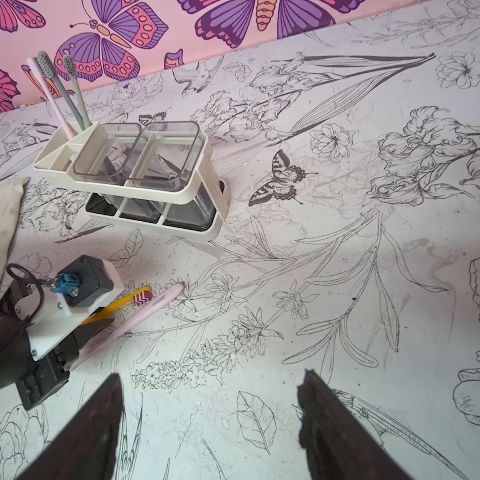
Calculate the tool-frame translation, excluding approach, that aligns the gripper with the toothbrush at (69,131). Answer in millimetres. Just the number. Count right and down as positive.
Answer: [-195, -42]
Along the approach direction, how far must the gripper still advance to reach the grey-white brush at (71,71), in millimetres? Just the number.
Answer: 288
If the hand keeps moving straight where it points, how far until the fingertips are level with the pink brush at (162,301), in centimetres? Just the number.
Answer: 19.2
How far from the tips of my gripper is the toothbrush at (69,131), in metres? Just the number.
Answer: 0.380
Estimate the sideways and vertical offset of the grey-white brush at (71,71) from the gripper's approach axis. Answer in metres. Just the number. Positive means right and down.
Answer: [-0.161, -0.107]
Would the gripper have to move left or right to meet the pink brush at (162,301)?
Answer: left
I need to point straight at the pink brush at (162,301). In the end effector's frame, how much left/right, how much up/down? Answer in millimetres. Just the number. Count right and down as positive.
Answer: [-59, 121]
